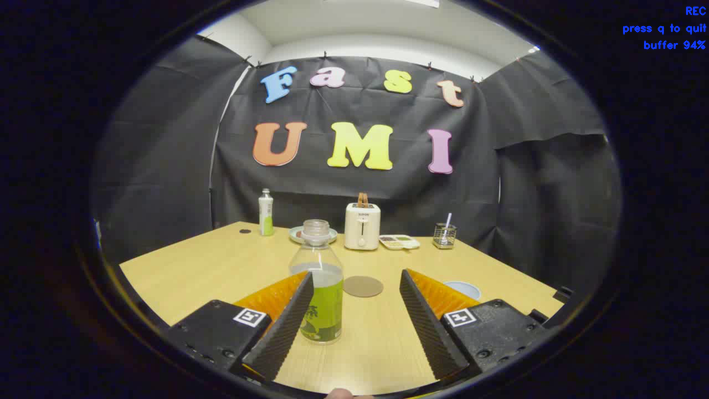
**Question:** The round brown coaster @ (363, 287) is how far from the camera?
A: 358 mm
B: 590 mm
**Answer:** A: 358 mm

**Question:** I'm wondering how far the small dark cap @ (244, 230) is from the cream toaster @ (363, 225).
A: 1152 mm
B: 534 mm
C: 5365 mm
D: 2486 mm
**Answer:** B: 534 mm

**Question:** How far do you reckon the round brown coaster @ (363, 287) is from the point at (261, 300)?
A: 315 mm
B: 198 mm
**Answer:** A: 315 mm

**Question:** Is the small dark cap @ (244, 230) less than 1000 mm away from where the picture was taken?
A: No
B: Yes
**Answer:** B: Yes

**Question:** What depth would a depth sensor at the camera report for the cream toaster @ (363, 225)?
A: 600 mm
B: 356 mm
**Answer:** A: 600 mm

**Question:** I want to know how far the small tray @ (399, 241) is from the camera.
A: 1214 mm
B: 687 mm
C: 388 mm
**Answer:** B: 687 mm

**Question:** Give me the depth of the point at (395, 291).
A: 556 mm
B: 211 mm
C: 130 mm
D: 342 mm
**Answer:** D: 342 mm

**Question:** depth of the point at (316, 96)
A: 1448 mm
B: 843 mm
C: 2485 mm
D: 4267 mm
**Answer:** B: 843 mm

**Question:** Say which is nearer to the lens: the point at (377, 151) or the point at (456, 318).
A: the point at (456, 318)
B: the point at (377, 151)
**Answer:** A: the point at (456, 318)

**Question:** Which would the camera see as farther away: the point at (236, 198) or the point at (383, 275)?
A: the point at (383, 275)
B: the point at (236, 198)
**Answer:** B: the point at (236, 198)

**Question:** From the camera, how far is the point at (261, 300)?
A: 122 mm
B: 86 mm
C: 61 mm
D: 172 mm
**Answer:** B: 86 mm

